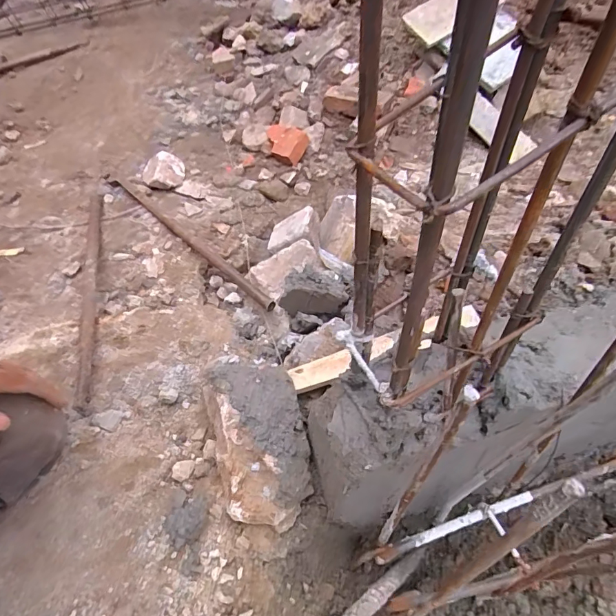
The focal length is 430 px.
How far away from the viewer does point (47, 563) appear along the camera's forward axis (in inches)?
19.17

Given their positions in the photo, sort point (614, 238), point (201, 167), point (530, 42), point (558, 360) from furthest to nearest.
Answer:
1. point (201, 167)
2. point (614, 238)
3. point (558, 360)
4. point (530, 42)

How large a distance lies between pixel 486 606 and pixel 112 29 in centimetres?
224.3

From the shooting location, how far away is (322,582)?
570mm

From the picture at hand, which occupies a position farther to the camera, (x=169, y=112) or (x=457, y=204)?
(x=169, y=112)

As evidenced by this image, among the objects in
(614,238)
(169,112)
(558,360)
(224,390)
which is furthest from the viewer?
(169,112)

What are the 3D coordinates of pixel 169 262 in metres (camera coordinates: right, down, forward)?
(-0.289, -0.095, 0.899)

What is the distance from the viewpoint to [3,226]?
0.925 m

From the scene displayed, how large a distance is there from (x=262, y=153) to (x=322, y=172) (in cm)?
18.1

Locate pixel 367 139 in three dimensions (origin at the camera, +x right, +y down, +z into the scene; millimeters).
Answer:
(33, -95, 243)

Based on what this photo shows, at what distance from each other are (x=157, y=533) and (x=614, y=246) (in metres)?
0.833

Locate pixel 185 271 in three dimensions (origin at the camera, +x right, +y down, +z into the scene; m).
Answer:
(-0.251, -0.076, 0.887)

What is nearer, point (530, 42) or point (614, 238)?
point (530, 42)

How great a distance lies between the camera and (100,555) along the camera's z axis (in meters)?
0.494

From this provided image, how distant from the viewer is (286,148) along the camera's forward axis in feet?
3.546

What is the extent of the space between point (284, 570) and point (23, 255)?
2.574 ft

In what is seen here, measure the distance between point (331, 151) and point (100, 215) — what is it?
57.5cm

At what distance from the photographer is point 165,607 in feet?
1.516

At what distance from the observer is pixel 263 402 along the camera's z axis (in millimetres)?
554

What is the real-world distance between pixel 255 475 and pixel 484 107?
0.973 meters

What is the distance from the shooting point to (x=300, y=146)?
3.475ft

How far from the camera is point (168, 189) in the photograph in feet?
3.391

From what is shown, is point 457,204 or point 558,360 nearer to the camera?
point 457,204
